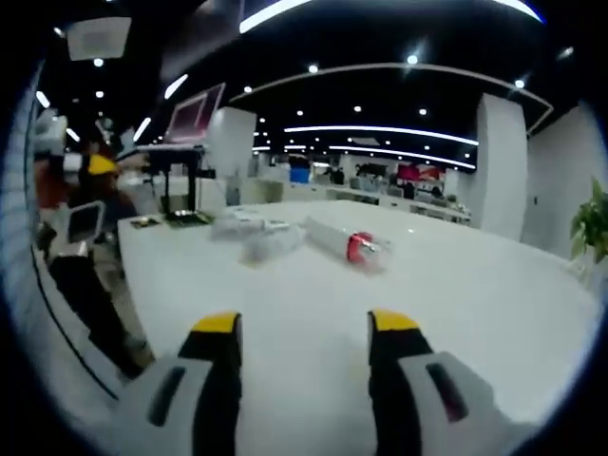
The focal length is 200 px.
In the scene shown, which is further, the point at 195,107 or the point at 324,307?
the point at 195,107

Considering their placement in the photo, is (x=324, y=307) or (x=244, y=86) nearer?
(x=324, y=307)

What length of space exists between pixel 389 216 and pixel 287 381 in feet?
2.48

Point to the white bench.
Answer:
[494,294]

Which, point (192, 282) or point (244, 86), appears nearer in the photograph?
point (192, 282)

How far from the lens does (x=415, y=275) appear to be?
0.23 m

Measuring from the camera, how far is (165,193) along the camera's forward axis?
1299 millimetres

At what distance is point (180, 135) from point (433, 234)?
0.95 meters

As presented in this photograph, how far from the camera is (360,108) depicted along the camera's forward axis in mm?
3805

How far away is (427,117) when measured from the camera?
3.22 m

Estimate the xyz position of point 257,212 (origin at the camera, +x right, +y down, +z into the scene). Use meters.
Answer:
(-0.127, -0.038, 0.521)

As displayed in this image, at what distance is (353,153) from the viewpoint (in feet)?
17.17

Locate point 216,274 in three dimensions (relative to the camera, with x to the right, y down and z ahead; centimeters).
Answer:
(-9.2, 4.9, 18.7)

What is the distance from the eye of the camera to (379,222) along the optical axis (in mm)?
565

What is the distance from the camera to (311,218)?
12.64 inches

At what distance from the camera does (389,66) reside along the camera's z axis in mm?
1924

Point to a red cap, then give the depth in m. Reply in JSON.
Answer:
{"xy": [355, 249], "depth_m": 0.247}

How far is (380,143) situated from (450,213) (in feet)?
11.86

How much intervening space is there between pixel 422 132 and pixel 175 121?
15.914 ft
